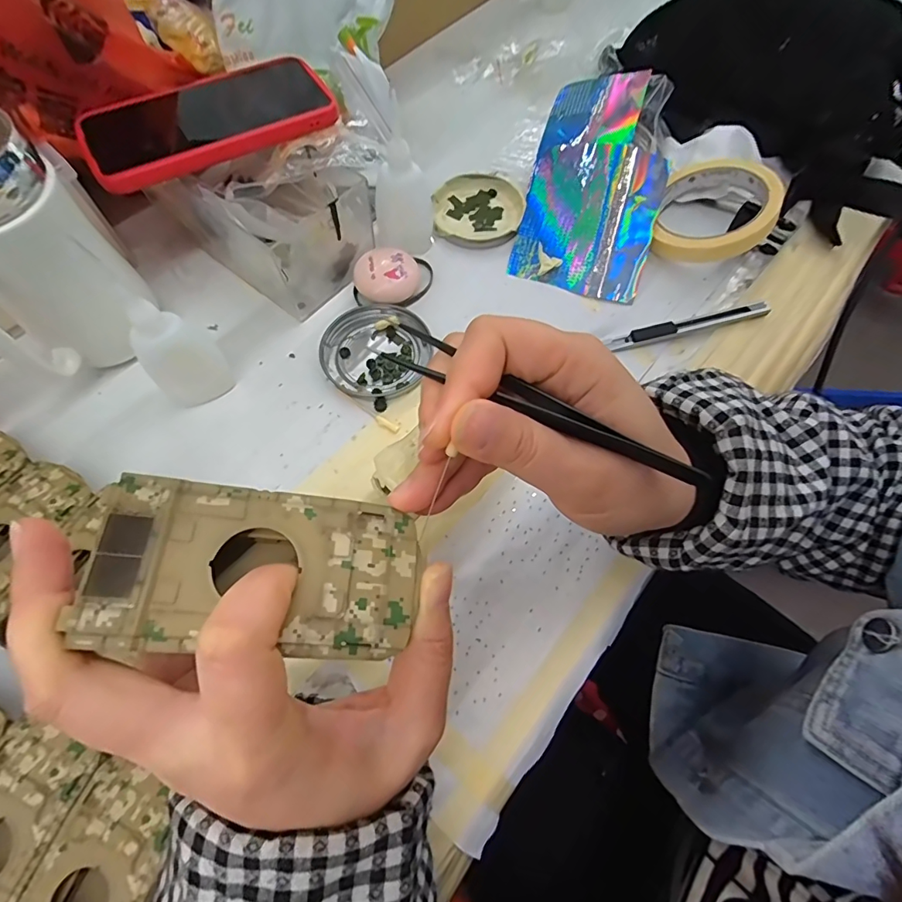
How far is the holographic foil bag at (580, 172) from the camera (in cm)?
38.0
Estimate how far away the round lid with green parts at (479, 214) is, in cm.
40.2
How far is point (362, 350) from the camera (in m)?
0.337
